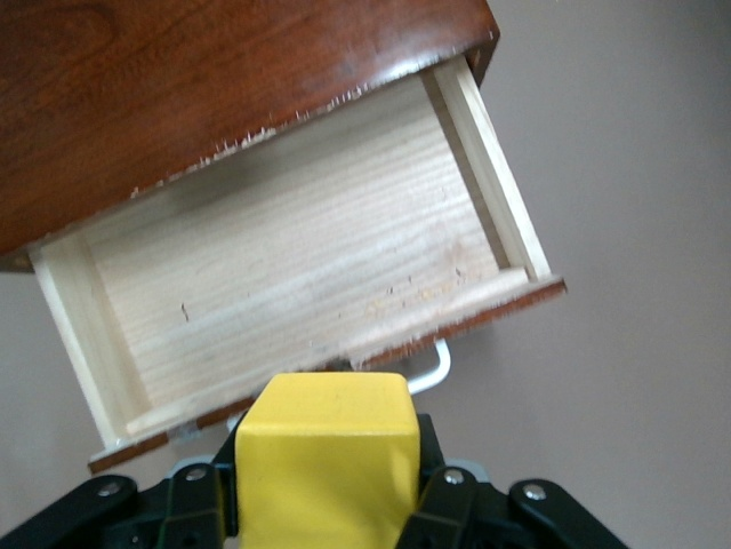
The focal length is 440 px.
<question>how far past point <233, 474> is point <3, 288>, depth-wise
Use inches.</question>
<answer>14.2</answer>
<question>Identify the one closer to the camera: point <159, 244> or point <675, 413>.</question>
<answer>point <159, 244></answer>
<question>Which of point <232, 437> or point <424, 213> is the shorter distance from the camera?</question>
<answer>point <232, 437></answer>
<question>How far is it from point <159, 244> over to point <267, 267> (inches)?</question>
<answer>3.5</answer>
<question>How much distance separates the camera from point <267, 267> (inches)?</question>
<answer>13.4</answer>
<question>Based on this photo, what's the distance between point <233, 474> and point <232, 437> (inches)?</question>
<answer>0.4</answer>
